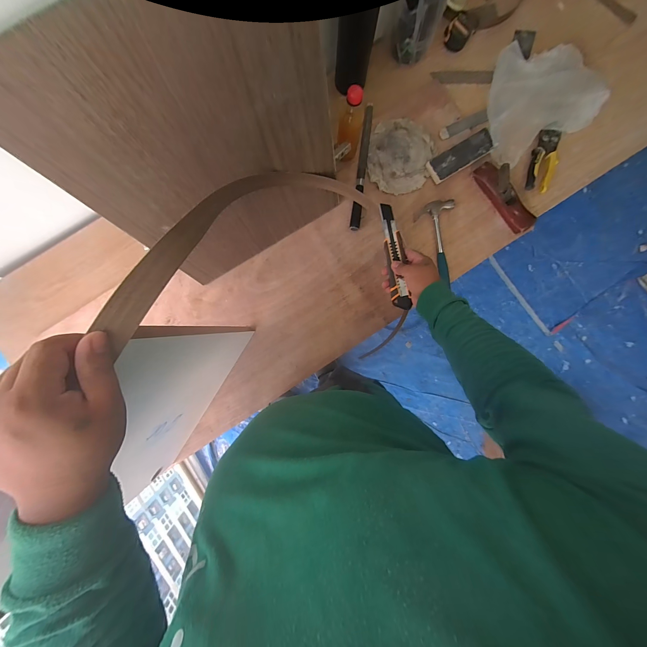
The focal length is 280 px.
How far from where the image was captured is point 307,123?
1.516ft

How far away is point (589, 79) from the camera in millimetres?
636

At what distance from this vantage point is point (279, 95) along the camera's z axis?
40.2 cm

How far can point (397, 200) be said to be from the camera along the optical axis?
697 millimetres

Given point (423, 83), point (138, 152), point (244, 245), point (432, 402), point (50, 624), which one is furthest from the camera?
point (432, 402)

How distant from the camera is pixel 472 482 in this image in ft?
0.563

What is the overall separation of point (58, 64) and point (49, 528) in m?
0.411

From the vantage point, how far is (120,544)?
234 mm

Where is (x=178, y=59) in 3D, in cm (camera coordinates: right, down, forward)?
(-16.5, -30.0, 31.5)

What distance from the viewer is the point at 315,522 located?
19.7cm

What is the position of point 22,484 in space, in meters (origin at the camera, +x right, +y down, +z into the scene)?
(-0.210, 0.112, 0.193)

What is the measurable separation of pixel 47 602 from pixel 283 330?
1.766ft

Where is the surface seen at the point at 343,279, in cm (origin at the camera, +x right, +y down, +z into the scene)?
(4.9, -11.1, 70.1)

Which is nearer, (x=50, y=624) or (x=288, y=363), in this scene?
(x=50, y=624)

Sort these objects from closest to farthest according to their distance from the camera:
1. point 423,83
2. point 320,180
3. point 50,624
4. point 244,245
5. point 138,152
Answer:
1. point 50,624
2. point 138,152
3. point 320,180
4. point 244,245
5. point 423,83

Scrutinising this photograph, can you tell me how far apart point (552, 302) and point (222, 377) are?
4.776 ft

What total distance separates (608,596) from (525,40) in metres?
1.119

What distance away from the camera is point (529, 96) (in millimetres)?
648

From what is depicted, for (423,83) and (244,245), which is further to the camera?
(423,83)

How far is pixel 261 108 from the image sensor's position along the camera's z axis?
405 millimetres

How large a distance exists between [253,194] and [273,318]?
0.287 metres

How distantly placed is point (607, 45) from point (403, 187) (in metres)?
0.674

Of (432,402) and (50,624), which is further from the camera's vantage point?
(432,402)
